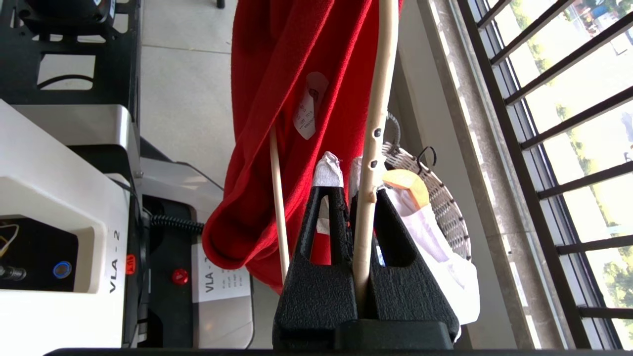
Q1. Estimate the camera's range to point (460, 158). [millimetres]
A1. The depth is 869 millimetres.

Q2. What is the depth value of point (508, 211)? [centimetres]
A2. Roughly 78.7 centimetres from the viewpoint.

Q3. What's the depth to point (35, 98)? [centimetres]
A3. Its depth is about 36.4 centimetres.

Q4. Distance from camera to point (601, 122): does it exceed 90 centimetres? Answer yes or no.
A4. no

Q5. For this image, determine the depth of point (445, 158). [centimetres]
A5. Estimated at 92.8 centimetres.

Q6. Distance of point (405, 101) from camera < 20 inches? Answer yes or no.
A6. no

